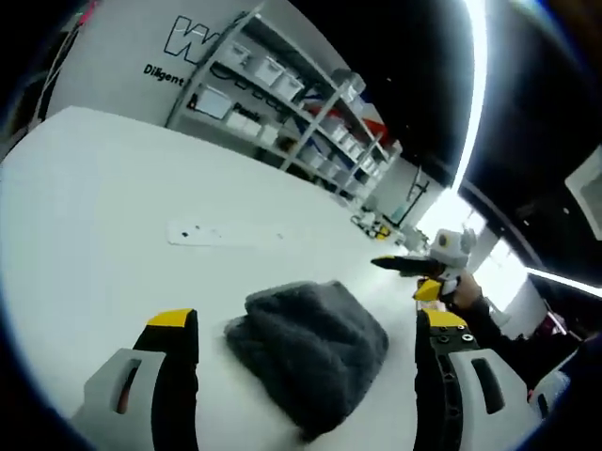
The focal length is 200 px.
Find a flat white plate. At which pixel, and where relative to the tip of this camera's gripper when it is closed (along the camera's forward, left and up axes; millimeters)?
(201, 231), offset (174, 167, 39)

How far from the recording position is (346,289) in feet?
0.959

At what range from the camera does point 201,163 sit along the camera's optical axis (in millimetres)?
524

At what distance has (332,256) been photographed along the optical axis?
0.543m

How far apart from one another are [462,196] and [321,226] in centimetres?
618.4

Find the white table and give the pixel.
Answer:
(113, 187)

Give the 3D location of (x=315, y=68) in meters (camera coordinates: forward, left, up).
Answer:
(1.742, -0.127, 1.772)

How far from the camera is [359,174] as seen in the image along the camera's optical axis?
467.7cm

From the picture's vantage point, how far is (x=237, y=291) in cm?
25.0

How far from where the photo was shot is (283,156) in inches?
95.80

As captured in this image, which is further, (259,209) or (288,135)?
(288,135)

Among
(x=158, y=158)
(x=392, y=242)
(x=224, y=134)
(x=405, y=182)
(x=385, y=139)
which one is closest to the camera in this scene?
(x=158, y=158)

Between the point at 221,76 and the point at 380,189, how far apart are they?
543.8 centimetres

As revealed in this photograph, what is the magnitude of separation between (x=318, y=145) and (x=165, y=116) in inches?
107.65

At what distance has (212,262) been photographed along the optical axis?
0.862ft

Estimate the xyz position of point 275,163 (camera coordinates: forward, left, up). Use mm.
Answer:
(3216, 490, 1018)

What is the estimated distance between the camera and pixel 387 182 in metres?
5.830

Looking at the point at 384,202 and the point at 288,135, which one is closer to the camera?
the point at 288,135

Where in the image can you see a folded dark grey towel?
[311,352]

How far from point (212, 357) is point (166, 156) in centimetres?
49.2
